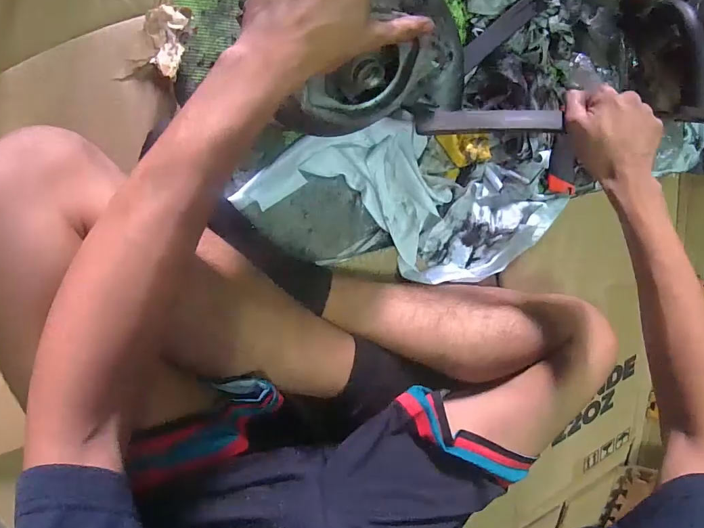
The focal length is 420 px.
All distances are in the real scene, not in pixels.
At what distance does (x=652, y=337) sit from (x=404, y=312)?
0.25 m

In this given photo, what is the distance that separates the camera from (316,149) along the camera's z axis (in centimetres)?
42.8

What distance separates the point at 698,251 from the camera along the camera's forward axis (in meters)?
0.63

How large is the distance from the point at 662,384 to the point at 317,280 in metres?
0.35

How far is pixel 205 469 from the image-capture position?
319 millimetres

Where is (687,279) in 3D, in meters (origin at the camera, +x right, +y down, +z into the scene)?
(0.282, 0.006, 0.270)

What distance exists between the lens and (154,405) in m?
0.26

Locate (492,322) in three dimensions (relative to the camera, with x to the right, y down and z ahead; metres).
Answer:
(0.153, 0.064, 0.434)

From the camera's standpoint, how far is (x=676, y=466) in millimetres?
223

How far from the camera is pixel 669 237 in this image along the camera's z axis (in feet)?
0.95

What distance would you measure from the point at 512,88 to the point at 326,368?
0.38 meters

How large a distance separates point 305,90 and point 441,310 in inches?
10.39

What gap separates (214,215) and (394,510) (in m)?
0.33

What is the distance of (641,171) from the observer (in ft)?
1.01

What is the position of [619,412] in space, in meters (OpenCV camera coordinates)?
(0.601, 0.336, 0.763)

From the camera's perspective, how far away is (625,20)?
1.558ft

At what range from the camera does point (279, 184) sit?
17.48 inches
